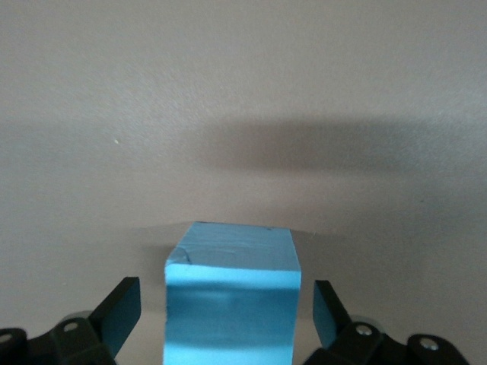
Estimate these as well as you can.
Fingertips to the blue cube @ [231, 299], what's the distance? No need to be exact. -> 0.04 meters
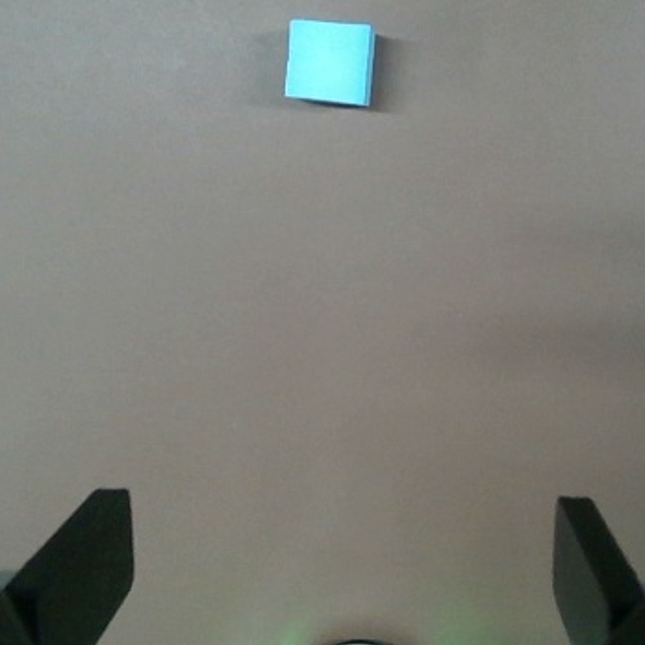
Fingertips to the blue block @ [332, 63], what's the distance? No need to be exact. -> 0.43 meters
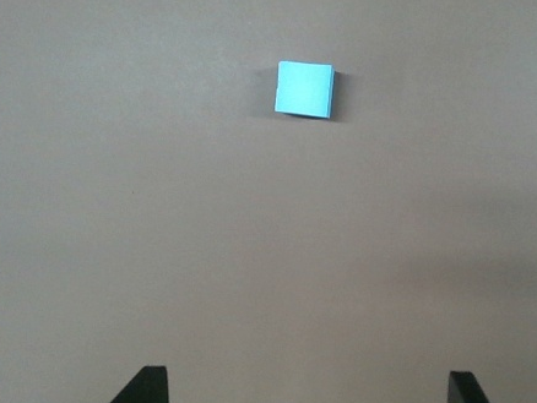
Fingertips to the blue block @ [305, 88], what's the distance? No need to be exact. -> 0.44 meters
